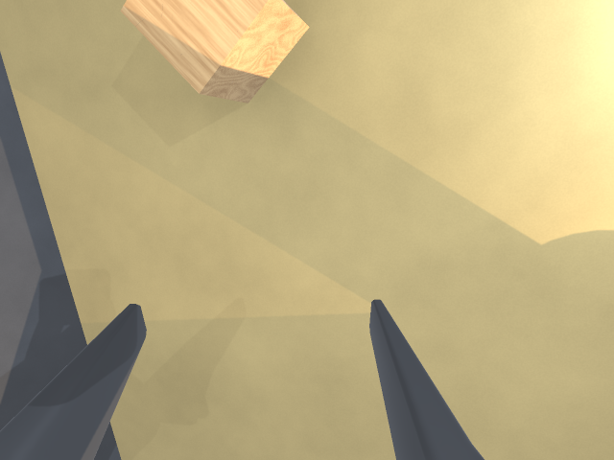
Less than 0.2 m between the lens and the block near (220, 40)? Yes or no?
Yes.
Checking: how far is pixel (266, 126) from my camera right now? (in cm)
19.1 cm.
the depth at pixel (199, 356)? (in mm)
236 mm.
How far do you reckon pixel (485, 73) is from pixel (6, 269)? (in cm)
31.6 cm.
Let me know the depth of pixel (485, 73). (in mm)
160 mm.
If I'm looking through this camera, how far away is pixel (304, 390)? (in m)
0.221 m.
